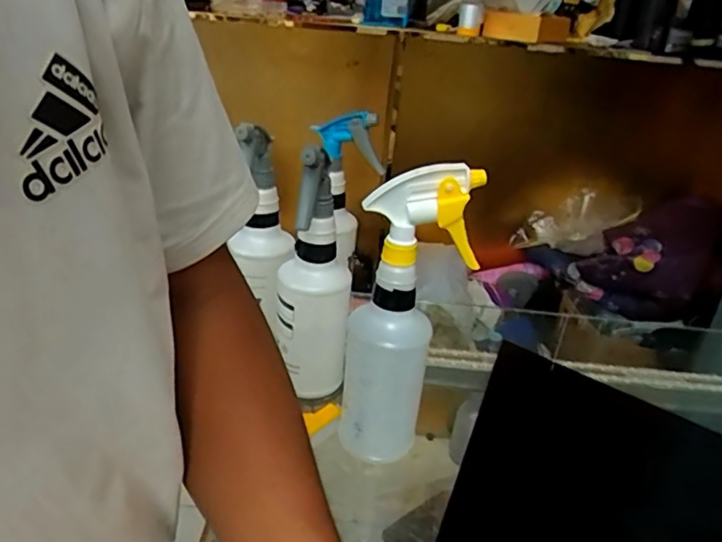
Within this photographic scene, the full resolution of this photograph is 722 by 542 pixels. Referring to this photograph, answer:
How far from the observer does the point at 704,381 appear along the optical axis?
0.769m

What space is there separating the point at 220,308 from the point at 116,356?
110mm

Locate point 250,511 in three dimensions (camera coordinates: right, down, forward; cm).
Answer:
(-5.9, 12.8, 29.8)

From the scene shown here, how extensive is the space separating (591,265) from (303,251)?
1466mm

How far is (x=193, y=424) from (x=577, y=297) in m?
1.862

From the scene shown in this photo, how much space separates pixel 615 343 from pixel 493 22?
3.289 ft

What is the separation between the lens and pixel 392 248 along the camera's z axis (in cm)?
51.0

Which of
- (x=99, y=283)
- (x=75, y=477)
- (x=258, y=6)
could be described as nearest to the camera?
(x=99, y=283)

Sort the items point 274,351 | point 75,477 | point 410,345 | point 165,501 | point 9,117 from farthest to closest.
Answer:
1. point 410,345
2. point 274,351
3. point 165,501
4. point 75,477
5. point 9,117

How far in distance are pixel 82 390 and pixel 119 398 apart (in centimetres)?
2.2

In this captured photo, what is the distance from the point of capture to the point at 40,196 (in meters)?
0.186

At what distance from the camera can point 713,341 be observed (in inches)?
57.57

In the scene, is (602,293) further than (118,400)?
Yes

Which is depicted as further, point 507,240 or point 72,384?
point 507,240

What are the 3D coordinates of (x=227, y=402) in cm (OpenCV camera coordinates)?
(-7.7, 7.6, 32.2)

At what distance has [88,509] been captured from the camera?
243mm

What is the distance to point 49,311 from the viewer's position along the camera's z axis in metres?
0.200

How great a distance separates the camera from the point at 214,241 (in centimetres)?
32.8

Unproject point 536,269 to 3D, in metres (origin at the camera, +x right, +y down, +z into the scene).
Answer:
(0.663, -0.007, 2.105)

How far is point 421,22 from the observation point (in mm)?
1479

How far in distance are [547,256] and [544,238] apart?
70 mm

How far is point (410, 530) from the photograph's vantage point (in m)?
0.949

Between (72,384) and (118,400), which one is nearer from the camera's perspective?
(72,384)
